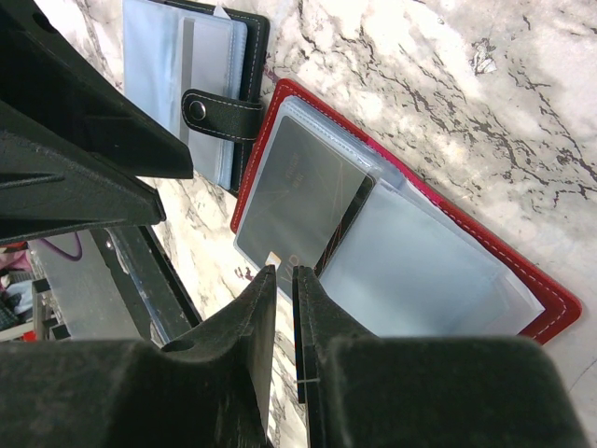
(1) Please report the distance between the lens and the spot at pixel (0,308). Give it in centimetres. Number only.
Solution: 169.8
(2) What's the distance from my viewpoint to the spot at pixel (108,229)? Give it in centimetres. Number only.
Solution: 42.8
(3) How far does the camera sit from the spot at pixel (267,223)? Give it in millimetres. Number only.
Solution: 195
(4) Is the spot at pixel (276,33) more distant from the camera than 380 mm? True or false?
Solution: False
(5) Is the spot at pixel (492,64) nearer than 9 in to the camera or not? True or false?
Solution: True
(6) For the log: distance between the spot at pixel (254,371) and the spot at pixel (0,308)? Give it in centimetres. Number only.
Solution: 216.6
